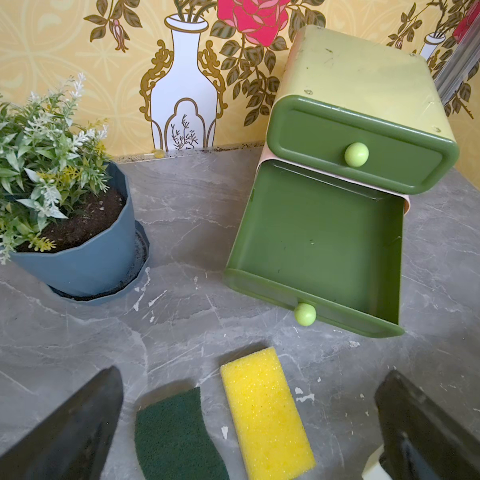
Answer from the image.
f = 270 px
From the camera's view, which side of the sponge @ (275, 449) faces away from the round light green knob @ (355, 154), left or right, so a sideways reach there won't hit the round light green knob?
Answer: Left
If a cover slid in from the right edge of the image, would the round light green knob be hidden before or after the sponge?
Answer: Before
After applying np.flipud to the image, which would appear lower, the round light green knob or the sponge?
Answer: The round light green knob
